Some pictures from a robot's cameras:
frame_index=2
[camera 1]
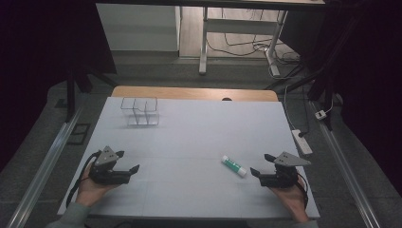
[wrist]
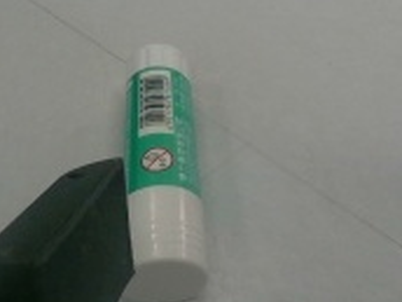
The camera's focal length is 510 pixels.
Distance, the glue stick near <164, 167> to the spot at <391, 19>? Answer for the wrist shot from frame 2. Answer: 15.1 cm
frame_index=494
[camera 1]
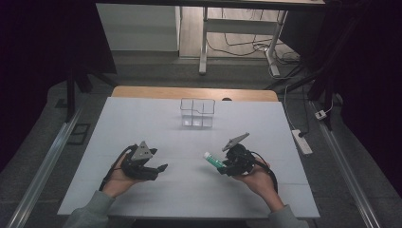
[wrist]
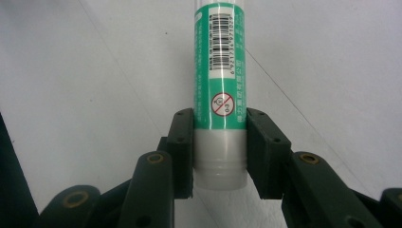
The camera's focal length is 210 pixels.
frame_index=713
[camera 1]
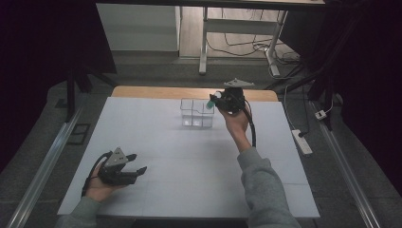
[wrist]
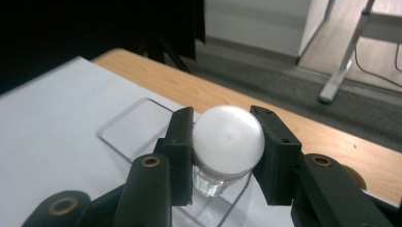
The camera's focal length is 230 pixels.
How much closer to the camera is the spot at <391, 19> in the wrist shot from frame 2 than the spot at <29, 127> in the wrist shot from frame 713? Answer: 10.0 cm
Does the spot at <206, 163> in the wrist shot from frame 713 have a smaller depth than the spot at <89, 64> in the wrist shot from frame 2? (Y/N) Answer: Y
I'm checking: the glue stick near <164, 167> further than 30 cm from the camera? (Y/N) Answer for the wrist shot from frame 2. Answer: N
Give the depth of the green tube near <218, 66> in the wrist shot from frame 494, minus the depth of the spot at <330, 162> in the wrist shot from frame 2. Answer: -10.7 cm
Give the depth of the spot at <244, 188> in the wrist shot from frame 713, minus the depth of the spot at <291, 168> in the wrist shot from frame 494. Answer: 17.8 cm
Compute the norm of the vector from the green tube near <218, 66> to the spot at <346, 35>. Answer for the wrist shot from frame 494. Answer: 13.4 cm
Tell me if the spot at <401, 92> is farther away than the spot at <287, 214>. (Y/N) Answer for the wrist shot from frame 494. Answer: Y
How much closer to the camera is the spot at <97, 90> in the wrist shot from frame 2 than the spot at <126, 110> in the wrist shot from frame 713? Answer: 12.9 cm
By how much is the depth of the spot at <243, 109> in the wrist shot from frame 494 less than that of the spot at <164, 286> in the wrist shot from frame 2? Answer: 6.5 cm
